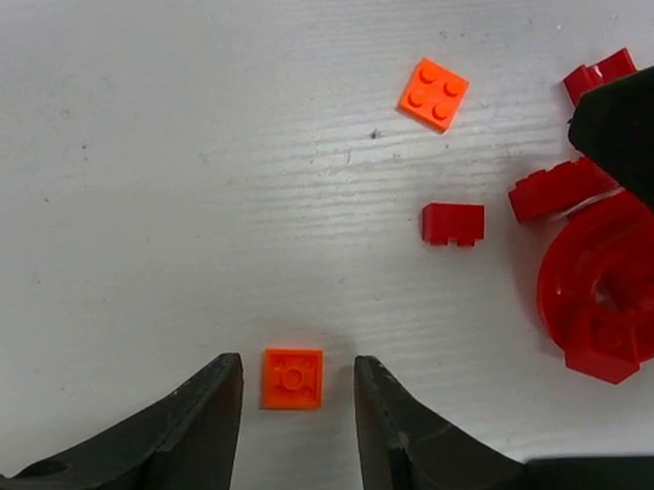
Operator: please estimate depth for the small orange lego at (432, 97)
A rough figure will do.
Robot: Approximately 16cm.
